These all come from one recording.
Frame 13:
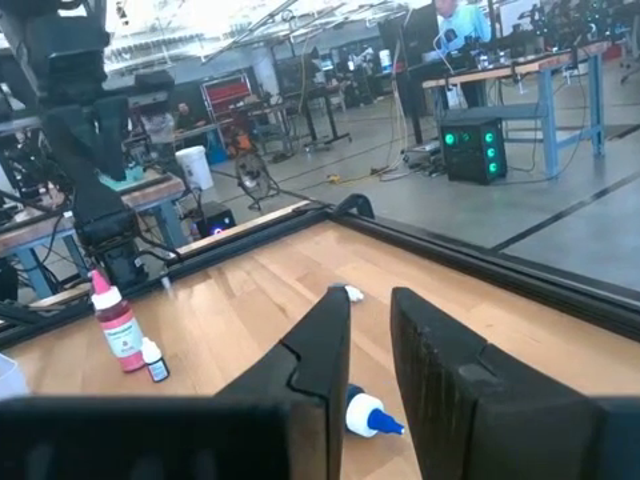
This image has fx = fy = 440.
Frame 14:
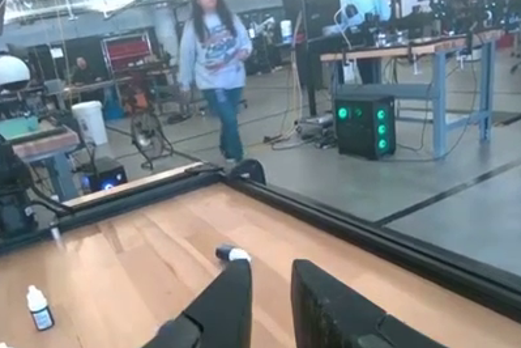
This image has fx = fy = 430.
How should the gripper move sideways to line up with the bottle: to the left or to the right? Left.
